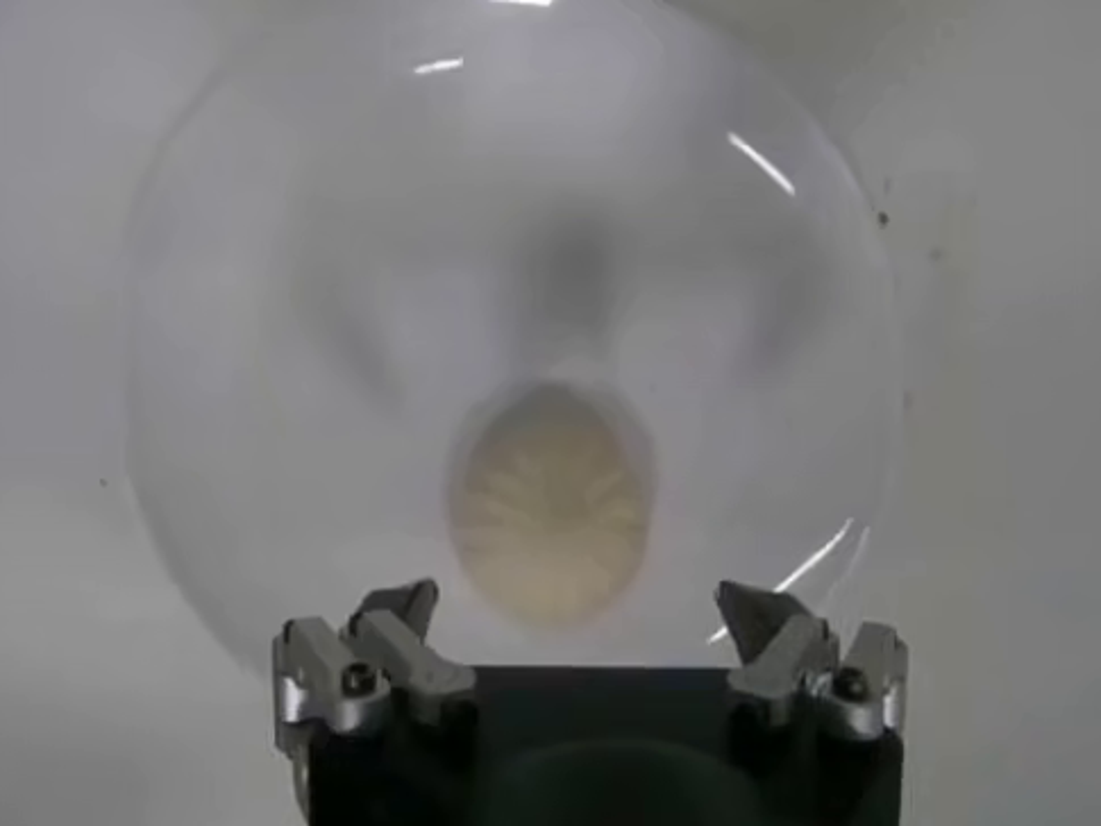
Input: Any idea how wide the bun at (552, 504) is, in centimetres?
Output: Looks like 8.7 centimetres.
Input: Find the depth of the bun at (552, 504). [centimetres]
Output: It's 30.8 centimetres away.
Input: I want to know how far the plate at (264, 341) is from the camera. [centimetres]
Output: The plate at (264, 341) sits about 29.2 centimetres away.
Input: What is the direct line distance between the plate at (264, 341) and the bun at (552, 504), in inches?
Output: Straight line: 5.2 inches.
